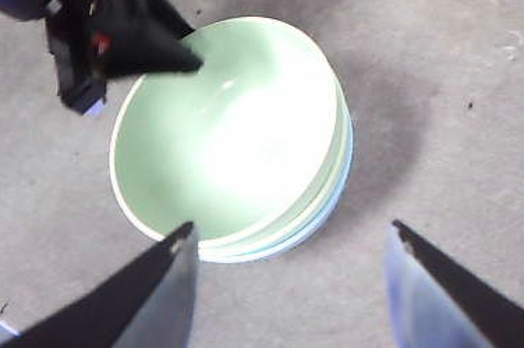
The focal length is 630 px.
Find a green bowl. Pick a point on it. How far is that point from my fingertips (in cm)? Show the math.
Where the fingertips would meet: pixel (293, 237), depth ≈ 13.4 cm
Green bowl: pixel (222, 146), depth ≈ 39.9 cm
Forward = object depth - fingertip depth = 39.9 - 13.4 = 26.5 cm
Right of the fingertips ≈ -4.6 cm
Down from the fingertips ≈ -0.6 cm
Total distance = sqrt(forward^2 + right^2 + down^2) = sqrt(26.5^2 + (-4.6)^2 + (-0.6)^2) = 26.9 cm
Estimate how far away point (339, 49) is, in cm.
44.2
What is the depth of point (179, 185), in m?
0.381
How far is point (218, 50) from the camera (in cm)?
38.8
